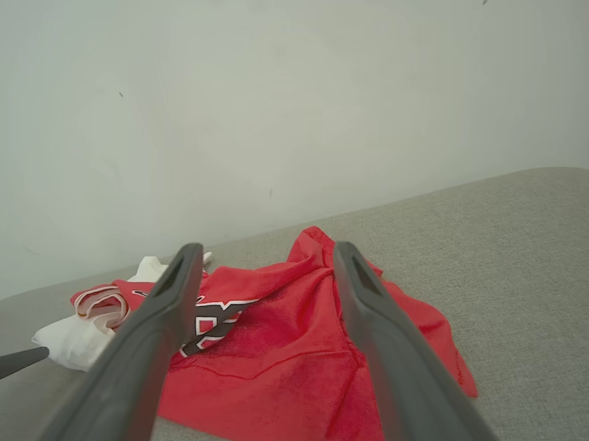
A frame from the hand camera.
Input: Seen from the camera, which is farther off, pixel (x=177, y=282) or the jersey near (x=286, y=351)?
Output: The jersey near (x=286, y=351).
Input: So how far away from us is pixel (x=258, y=71) in this picture? Roughly is fine.
Output: 500 mm.
Input: Between pixel (x=343, y=233) and pixel (x=411, y=408), which is at greater depth?
Output: Pixel (x=343, y=233).
Input: How far back from the lens is pixel (x=500, y=224)? Roughly is fine.
Output: 345 mm.
Input: Work out how far pixel (x=177, y=282) is from the jersey near (x=286, y=351). Roughly is fine.
Output: 165 mm.
Input: Say the depth of pixel (x=411, y=331). Roughly is fine.
Output: 77 mm.
Input: Straight-line distance, pixel (x=258, y=71) to pixel (x=500, y=224)? Roughly is fine.
Output: 389 mm.
